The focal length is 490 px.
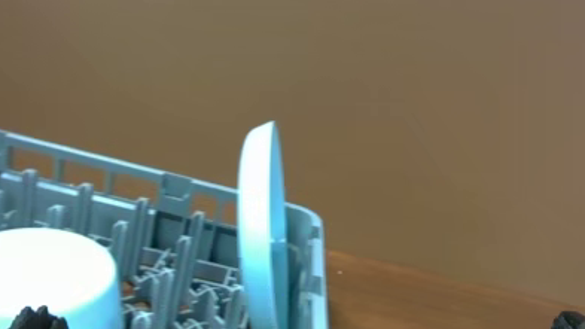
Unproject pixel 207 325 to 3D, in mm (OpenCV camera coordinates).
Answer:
(-68, 130, 391)

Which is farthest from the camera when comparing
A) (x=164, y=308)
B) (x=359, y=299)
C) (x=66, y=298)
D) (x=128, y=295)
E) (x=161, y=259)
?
(x=359, y=299)

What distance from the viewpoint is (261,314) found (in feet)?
1.092

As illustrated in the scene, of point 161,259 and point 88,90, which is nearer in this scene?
point 161,259

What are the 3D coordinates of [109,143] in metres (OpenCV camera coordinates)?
(-0.236, -0.027, 0.631)

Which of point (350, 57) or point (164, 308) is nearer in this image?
point (164, 308)

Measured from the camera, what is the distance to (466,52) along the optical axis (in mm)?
579

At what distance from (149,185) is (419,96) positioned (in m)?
0.336

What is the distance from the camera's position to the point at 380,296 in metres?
0.568

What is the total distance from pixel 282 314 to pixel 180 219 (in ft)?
0.603

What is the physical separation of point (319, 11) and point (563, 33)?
0.294 m

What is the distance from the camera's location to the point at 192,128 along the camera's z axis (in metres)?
0.621

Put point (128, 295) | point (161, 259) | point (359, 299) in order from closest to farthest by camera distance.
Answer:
point (128, 295) → point (161, 259) → point (359, 299)

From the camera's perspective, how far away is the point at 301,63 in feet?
1.941

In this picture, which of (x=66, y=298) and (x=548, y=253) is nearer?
(x=66, y=298)

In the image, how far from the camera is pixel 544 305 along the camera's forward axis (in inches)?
25.71

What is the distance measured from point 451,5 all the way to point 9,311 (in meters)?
0.528

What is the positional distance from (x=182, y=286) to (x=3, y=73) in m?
0.401

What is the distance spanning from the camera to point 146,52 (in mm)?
596

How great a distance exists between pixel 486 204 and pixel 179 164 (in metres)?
0.408

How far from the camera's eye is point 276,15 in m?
0.577

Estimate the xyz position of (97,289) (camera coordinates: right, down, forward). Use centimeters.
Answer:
(-12.2, 7.8, 30.4)

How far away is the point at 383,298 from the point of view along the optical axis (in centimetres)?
57.0
